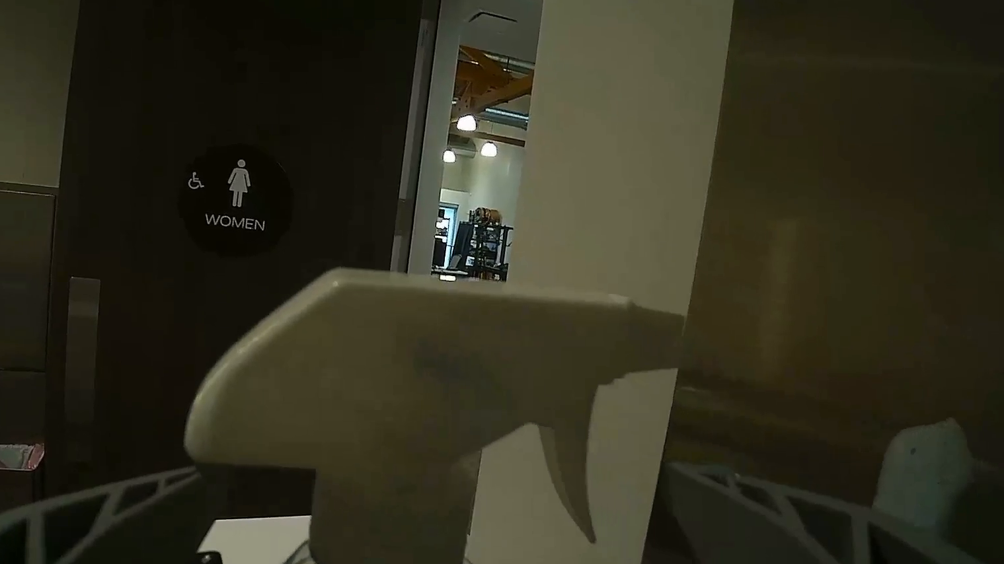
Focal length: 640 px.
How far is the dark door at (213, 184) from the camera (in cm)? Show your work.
True size ≈ 89.0 cm
Edge pixels: (60, 164), (395, 208)
Apparent size = √((395 - 60)² + (208 - 164)²) = 338 px
Depth = focal length · true size / apparent size = 640 · 89.0 / 338 = 168.5 cm
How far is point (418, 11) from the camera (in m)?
1.82
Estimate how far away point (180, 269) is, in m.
1.67
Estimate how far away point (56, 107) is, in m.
1.65
